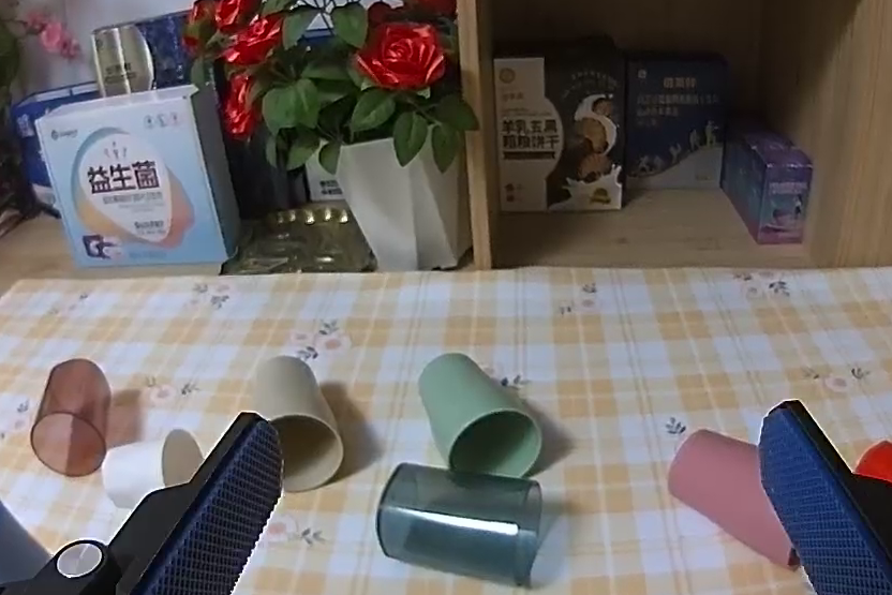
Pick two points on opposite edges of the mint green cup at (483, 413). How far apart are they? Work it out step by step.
True span ≈ 6.6 cm
Edges: (442, 455), (508, 389)
Span in the image = √((508 − 442)² + (455 − 389)²) = 93 px
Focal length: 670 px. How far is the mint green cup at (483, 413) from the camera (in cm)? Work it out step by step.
Depth = focal length × true span ÷ span in the image = 670 × 6.6 ÷ 93 = 47.5 cm
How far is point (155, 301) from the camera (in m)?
0.712
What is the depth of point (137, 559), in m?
0.071
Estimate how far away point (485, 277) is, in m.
0.729
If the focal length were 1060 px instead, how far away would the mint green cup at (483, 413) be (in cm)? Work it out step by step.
Depth = focal length × true span ÷ span in the image = 1060 × 6.6 ÷ 93 = 75.2 cm
